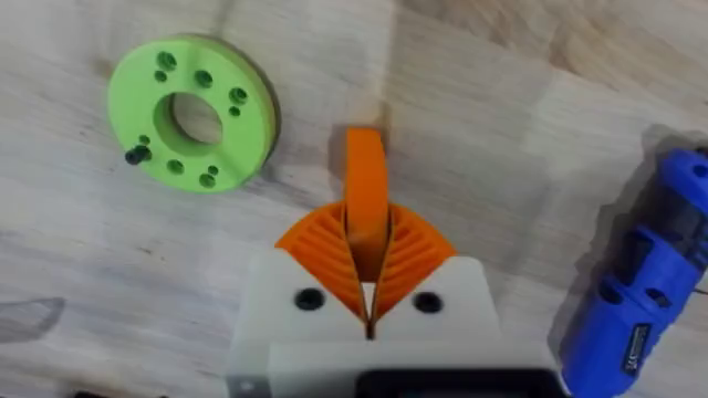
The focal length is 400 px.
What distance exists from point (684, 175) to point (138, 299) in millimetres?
375

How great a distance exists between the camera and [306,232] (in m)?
0.174

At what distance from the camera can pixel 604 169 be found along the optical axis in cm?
25.0

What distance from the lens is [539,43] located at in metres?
0.215

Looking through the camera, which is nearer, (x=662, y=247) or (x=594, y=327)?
(x=662, y=247)

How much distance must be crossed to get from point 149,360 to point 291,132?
0.260m

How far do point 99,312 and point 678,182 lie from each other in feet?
1.356

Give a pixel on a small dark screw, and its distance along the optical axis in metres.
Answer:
[137,157], 0.224 metres

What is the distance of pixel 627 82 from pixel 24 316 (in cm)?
46.6

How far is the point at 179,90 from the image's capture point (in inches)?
8.30

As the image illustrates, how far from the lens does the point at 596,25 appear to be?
0.688ft

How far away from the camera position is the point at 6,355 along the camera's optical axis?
35.9 centimetres

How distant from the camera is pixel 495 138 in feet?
0.793

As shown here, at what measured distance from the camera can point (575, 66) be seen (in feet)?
0.722

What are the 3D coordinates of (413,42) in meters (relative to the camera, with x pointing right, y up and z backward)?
(0.029, 0.081, -0.216)

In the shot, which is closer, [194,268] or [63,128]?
[63,128]

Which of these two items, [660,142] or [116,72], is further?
[660,142]

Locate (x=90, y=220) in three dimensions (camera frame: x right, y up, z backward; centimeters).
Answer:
(-18.7, -1.9, -28.1)
